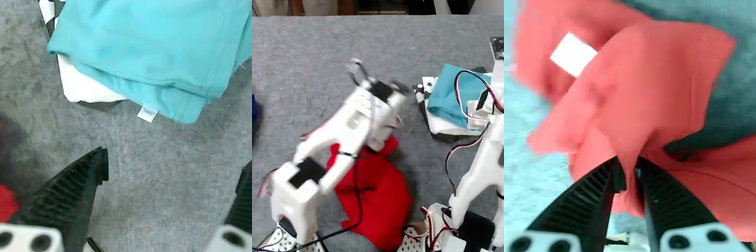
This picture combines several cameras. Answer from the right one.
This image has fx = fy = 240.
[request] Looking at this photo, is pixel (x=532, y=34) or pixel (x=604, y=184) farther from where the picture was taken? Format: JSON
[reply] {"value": "pixel (x=532, y=34)"}
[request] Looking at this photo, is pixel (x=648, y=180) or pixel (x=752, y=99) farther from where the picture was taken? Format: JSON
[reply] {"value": "pixel (x=752, y=99)"}
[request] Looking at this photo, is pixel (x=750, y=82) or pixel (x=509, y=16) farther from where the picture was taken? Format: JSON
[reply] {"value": "pixel (x=750, y=82)"}
